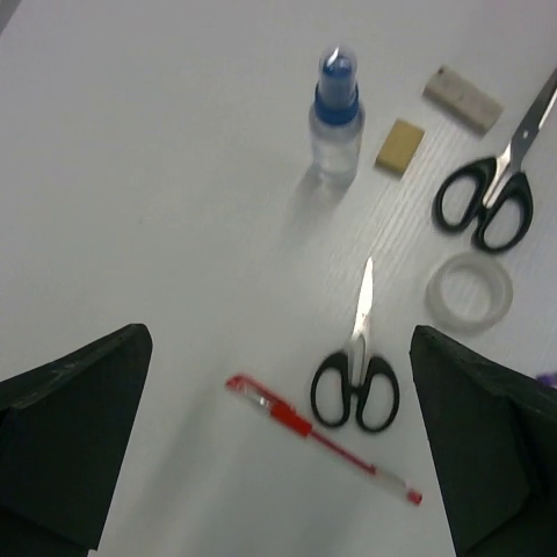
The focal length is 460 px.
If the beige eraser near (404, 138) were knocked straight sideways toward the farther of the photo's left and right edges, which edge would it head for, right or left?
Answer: left
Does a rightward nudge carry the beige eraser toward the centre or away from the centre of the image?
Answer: away from the centre
